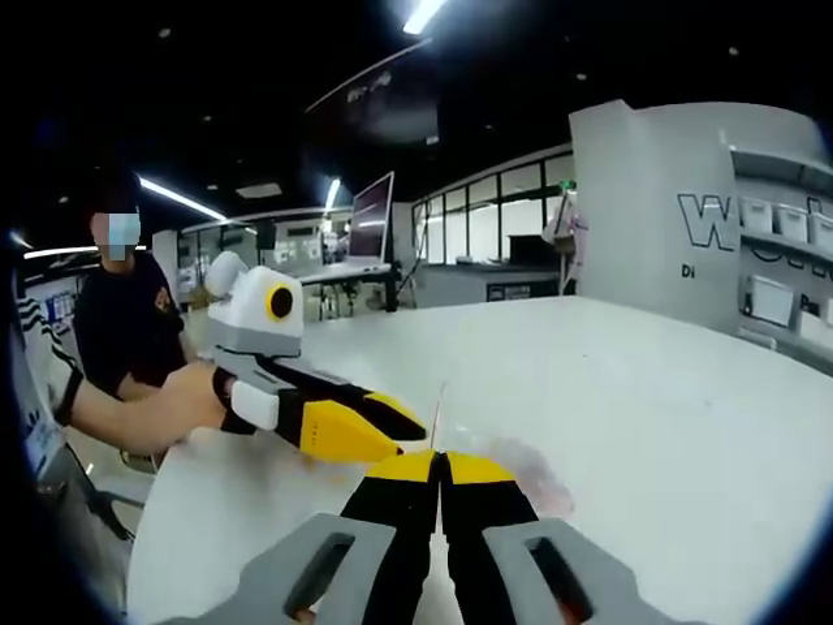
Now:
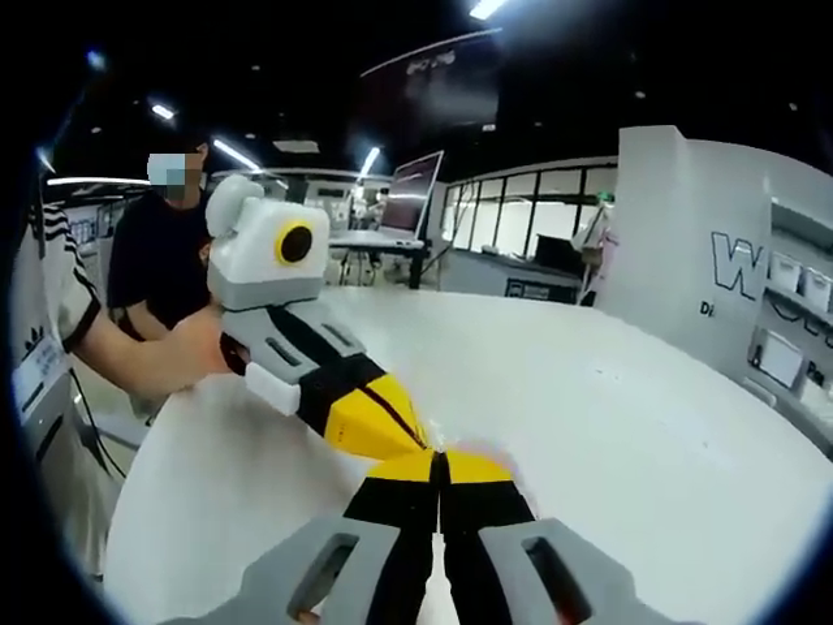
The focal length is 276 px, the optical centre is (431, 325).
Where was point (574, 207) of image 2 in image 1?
[539, 201]
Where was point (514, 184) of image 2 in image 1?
[477, 190]
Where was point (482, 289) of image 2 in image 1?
[462, 299]
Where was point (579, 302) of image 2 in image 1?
[562, 293]
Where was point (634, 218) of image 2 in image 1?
[598, 199]
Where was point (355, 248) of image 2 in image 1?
[328, 282]
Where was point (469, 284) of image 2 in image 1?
[450, 297]
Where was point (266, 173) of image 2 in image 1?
[234, 223]
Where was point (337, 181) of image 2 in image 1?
[304, 219]
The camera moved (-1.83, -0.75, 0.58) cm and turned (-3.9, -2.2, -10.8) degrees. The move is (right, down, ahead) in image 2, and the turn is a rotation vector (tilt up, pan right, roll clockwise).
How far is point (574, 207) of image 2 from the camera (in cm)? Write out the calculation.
In image 1: (539, 201)
Lens distortion: too large to triangulate
Depth ~ 353.9 cm
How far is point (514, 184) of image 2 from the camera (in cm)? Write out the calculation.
In image 1: (477, 190)
Lens distortion: too large to triangulate
Depth ~ 462.3 cm
